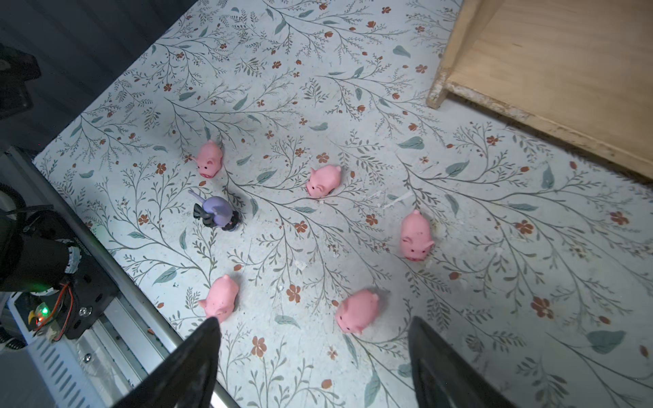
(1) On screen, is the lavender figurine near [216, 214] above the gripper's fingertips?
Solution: yes
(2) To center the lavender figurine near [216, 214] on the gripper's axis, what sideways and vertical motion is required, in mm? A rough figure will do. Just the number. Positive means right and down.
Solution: -108, 46
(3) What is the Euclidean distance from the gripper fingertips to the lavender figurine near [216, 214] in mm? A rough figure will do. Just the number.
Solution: 201
